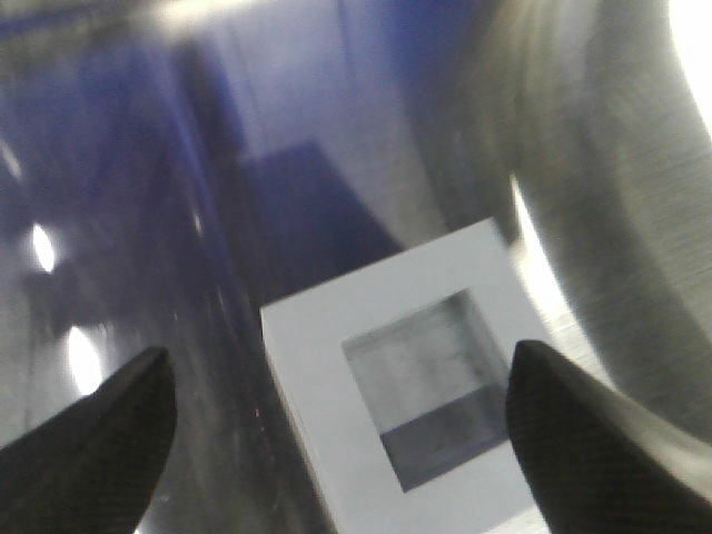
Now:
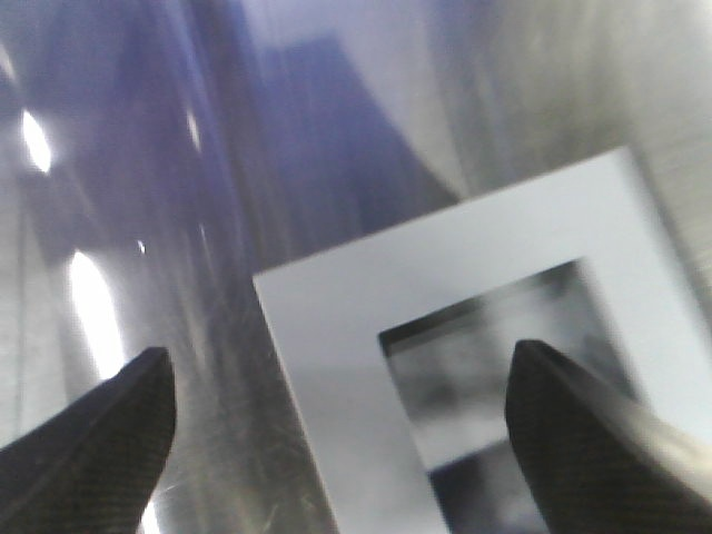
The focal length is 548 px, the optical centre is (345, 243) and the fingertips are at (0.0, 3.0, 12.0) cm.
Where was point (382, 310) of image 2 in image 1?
[344, 328]
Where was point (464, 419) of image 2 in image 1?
[403, 399]
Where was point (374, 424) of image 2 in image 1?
[342, 405]
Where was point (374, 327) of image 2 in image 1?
[338, 339]
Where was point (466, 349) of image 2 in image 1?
[403, 353]
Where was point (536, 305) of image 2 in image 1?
[447, 322]
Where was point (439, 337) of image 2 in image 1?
[384, 345]
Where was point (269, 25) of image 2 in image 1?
[266, 138]
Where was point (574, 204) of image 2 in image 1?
[462, 253]
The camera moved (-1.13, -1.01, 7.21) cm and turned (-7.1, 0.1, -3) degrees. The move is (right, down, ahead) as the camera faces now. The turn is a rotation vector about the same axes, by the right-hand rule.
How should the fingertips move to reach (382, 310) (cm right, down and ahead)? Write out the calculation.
Match in image 1: (344, 328)
Lens distortion: small
Corrected for the turn = (344, 328) rotated by (7.1, -0.1, 3) degrees = (340, 259)
Parallax in y = 259 − 310 = -51 px
Pixels from centre = 259 − 243 = 16 px
Depth = (focal length × move down − pixels from centre × move ahead) ÷ parallax = (548 × (-1.01) − 16 × 7.21) ÷ (-51) = (-553.48 − 115.36) ÷ (-51) = -668.84 ÷ (-51) = 13.1 cm
Right of the camera = (x − centre x) × depth ÷ focal length = (382 − 345) × 13.1 ÷ 548 = 0.9 cm
Down from the camera = (y − centre y) × depth ÷ focal length = (310 − 243) × 13.1 ÷ 548 = 1.6 cm
Offset = (right, down, depth) − fingertips = (0.9, 1.6, 13.1) − (0.0, 3.0, 12.0) = (0.9, -1.4, 1.1) cm
Between the fingers? maybe
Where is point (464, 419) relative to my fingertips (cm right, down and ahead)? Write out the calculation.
Match in image 1: (403, 399)
Lens distortion: small
Corrected for the turn = (403, 399) rotated by (7.1, -0.1, 3) degrees = (394, 330)
Parallax in y = 330 − 419 = -89 px
Pixels from centre = 330 − 243 = 87 px
Depth = (focal length × move down − pixels from centre × move ahead) ÷ parallax = (548 × (-1.01) − 87 × 7.21) ÷ (-89) = (-553.48 − 627.27) ÷ (-89) = -1180.75 ÷ (-89) = 13.3 cm
Right of the camera = (x − centre x) × depth ÷ focal length = (464 − 345) × 13.3 ÷ 548 = 2.9 cm
Down from the camera = (y − centre y) × depth ÷ focal length = (419 − 243) × 13.3 ÷ 548 = 4.3 cm
Offset = (right, down, depth) − fingertips = (2.9, 4.3, 13.3) − (0.0, 3.0, 12.0) = (2.9, 1.3, 1.3) cm
Between the fingers? maybe
